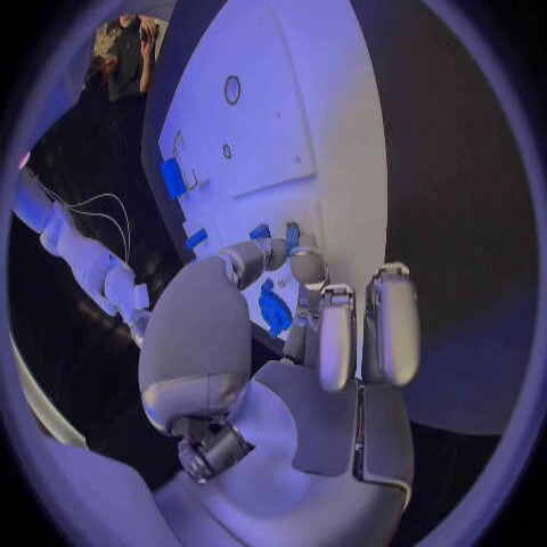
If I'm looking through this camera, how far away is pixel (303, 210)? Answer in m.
0.124
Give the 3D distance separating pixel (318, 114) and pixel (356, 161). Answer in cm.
3.6
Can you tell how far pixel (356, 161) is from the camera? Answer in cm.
8.4
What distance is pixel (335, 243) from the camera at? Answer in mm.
125
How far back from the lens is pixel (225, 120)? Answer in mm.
118
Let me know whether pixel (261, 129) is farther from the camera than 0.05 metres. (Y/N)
Y.
